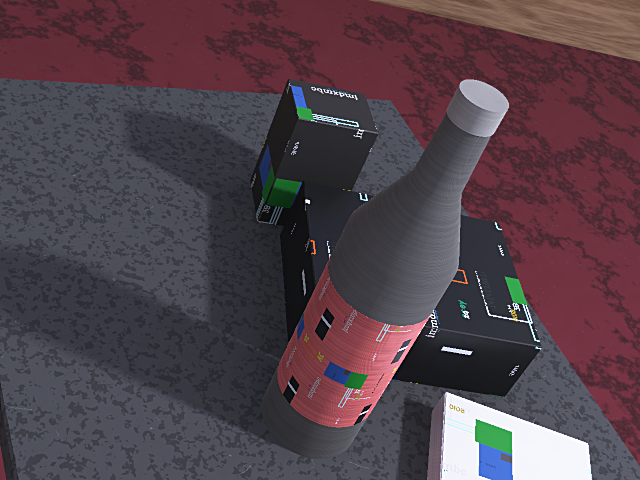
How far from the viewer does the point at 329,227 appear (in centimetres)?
74.6

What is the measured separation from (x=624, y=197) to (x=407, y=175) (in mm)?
2724

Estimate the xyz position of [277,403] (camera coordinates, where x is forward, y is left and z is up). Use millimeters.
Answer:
(645, 31, -118)

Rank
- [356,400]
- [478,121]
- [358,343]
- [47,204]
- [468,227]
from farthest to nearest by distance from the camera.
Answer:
1. [468,227]
2. [47,204]
3. [356,400]
4. [358,343]
5. [478,121]

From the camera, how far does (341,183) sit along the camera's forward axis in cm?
81.1

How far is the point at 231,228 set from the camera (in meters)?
0.809

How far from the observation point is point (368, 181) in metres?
0.936

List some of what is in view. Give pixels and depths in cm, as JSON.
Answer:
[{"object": "box", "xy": [311, 146], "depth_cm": 77.5}]

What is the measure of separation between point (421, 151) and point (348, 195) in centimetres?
25.1

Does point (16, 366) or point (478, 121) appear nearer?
point (478, 121)

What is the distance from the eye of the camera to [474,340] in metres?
0.713

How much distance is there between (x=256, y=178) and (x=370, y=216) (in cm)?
31.9

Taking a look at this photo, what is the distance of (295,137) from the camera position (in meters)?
0.765

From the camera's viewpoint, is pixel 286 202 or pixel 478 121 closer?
pixel 478 121

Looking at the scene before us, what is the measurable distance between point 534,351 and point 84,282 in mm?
365

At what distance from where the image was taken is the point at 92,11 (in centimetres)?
279.4

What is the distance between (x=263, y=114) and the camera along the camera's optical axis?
0.961 m

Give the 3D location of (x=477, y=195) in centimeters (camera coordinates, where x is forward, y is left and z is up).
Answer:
(277.0, -48.6, 13.7)
